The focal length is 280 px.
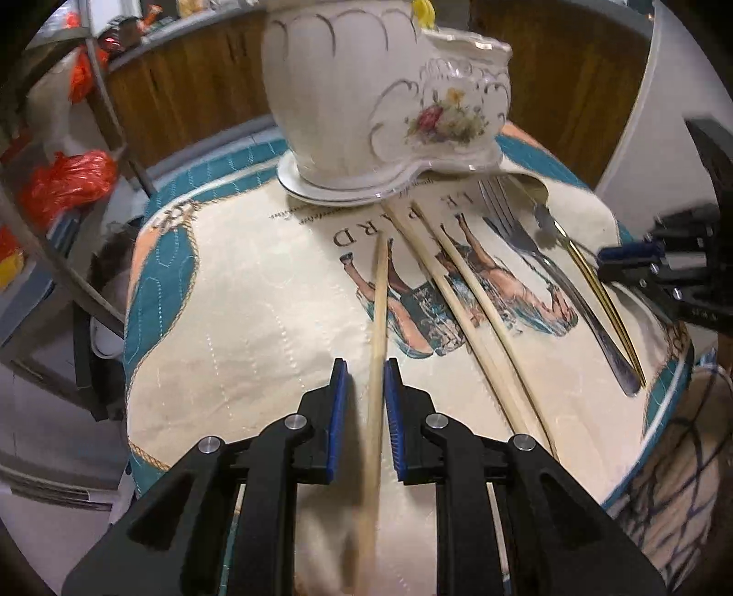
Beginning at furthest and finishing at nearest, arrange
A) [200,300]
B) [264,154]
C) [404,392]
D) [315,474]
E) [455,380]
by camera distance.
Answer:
[264,154]
[200,300]
[455,380]
[404,392]
[315,474]

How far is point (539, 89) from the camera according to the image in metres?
0.349

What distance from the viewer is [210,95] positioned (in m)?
0.993

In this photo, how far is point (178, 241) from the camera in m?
0.175

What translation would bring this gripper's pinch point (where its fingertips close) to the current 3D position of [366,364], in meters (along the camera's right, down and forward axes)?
(0.002, -0.005, 0.000)

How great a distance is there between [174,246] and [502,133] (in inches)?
13.86

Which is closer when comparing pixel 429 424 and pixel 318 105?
pixel 429 424

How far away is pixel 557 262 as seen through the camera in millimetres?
162

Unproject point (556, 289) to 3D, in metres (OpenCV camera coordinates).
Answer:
(0.124, -0.007, 0.150)

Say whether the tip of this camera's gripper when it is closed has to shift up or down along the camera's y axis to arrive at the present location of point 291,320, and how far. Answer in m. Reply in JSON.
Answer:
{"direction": "up", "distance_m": 0.025}

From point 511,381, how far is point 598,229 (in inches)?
7.12

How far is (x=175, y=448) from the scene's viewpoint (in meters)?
0.105

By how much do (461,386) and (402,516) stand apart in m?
0.066

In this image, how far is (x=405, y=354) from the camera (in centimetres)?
13.3

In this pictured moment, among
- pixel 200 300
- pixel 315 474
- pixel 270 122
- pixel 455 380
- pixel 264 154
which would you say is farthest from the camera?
pixel 270 122

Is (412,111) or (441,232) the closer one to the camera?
(412,111)

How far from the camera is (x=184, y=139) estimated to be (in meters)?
1.106

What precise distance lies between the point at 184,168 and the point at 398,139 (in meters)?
1.580

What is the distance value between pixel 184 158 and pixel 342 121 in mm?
1621

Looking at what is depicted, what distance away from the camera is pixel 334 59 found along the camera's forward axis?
0.091m

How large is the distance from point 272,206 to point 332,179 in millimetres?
55

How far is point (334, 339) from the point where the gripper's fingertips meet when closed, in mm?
22

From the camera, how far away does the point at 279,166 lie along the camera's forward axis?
7.29 inches

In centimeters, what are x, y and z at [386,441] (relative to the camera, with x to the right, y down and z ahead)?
(1.0, 6.1, 11.1)

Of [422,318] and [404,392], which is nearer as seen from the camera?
[404,392]

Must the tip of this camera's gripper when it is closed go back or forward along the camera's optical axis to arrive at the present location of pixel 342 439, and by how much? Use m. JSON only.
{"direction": "back", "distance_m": 0.019}

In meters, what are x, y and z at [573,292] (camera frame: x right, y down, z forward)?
(0.139, -0.006, 0.149)
